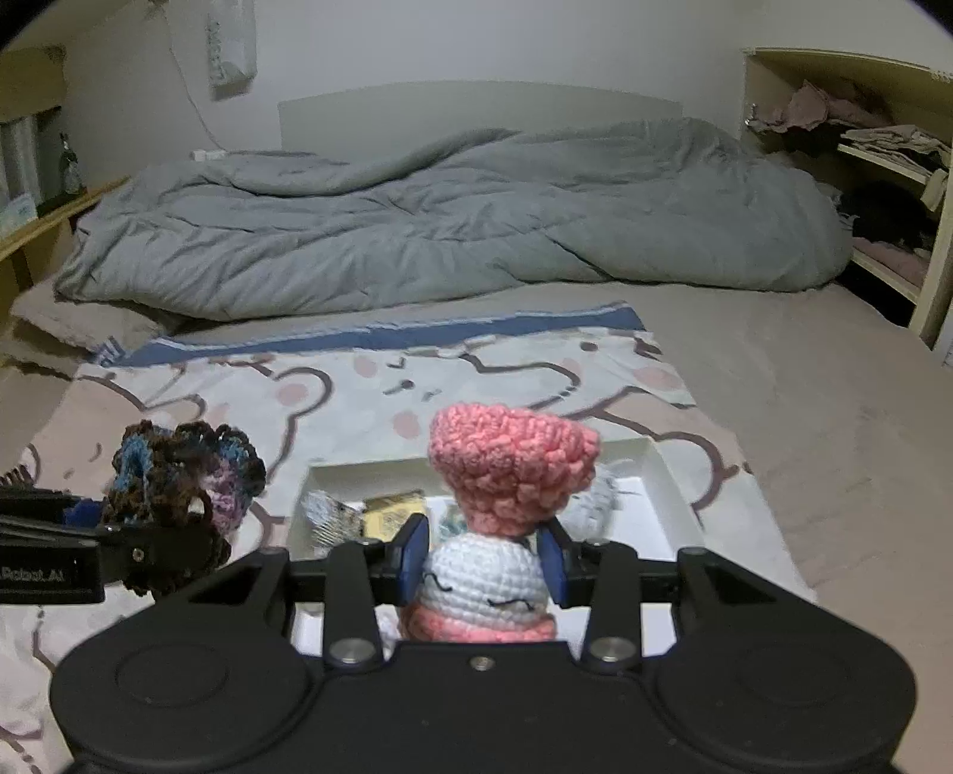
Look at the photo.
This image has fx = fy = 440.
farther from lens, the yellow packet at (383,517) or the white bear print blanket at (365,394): The white bear print blanket
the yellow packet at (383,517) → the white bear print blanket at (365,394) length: 21.5 cm
